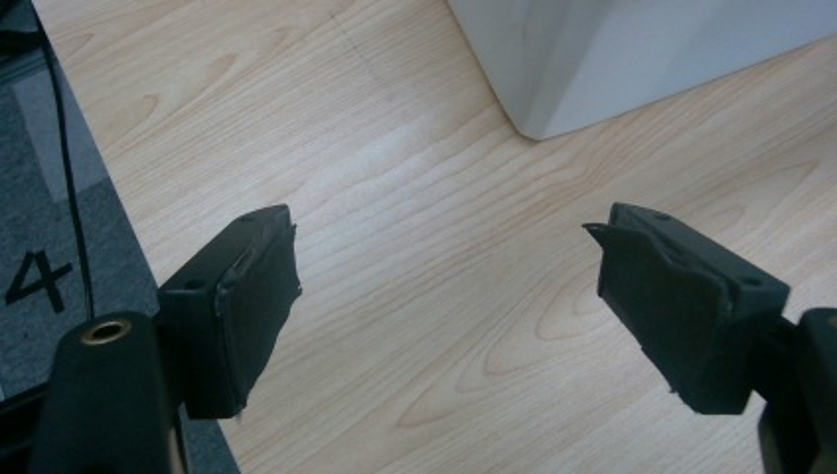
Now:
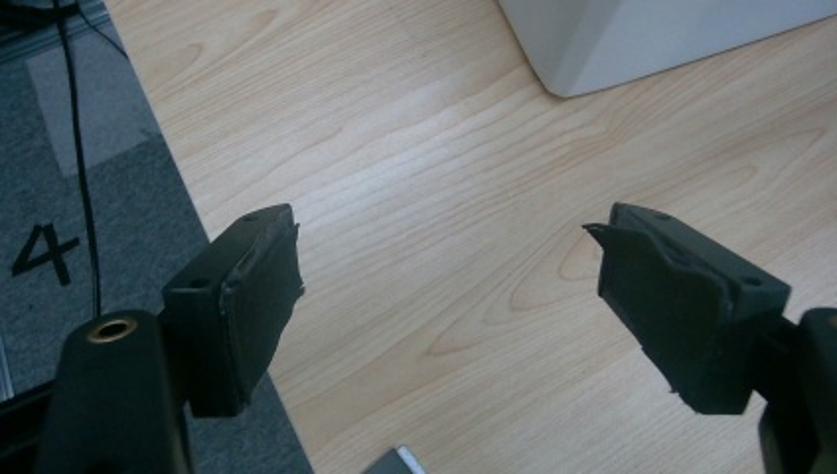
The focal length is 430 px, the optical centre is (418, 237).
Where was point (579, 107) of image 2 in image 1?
[554, 148]
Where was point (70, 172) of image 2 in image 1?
[60, 197]
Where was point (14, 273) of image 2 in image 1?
[8, 302]
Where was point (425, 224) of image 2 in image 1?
[393, 283]
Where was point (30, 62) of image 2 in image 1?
[17, 86]
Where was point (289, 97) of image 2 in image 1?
[249, 150]
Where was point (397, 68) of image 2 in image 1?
[362, 113]
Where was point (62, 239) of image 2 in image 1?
[54, 266]
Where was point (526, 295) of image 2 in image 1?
[501, 358]
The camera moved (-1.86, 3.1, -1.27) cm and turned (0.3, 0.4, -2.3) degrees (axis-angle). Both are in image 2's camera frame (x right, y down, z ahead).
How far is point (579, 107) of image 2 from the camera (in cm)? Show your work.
Same point in image 1: (554, 148)
Lens distortion: small
Without the rotation = (554, 148) rotated by (-0.3, -0.4, 2.3) degrees = (554, 156)
Disparity in y = 156 - 107 = 49 px
Pixels from centre = 156 - 237 = -81 px
Depth = (focal length * move down - pixels from centre * move ahead) / disparity = (430 * 3.1 - (-81) * (-1.27)) / 49 = (1333 - 102.87) / 49 = 1230.13 / 49 = 25.1 cm
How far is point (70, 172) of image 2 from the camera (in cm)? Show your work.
Same point in image 1: (60, 197)
Lens distortion: small
Without the rotation = (60, 197) rotated by (-0.3, -0.4, 2.3) degrees = (57, 185)
Disparity in x = 57 - 70 = -13 px
Pixels from centre = 57 - 418 = -361 px
Depth = (focal length * move right - pixels from centre * move ahead) / disparity = (430 * (-1.86) - (-361) * (-1.27)) / (-13) = (-799.8 - 458.47) / (-13) = -1258.27 / (-13) = 96.8 cm
